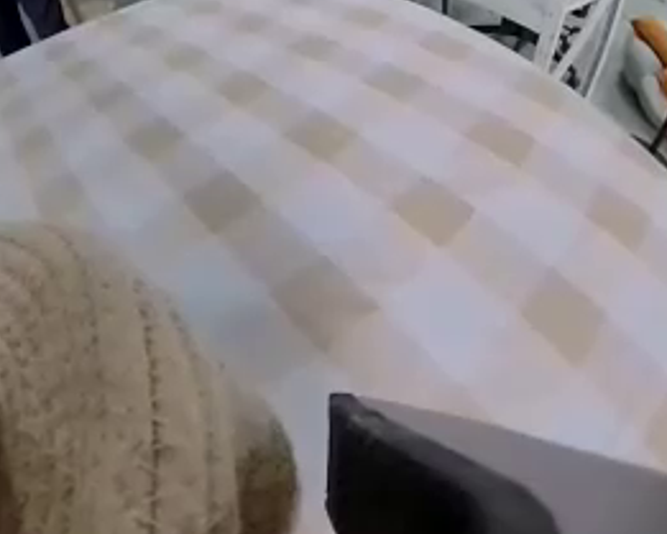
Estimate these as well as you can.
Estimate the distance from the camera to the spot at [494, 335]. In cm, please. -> 16.7
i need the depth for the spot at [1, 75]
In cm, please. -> 26.1
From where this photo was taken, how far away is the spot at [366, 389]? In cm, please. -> 15.1
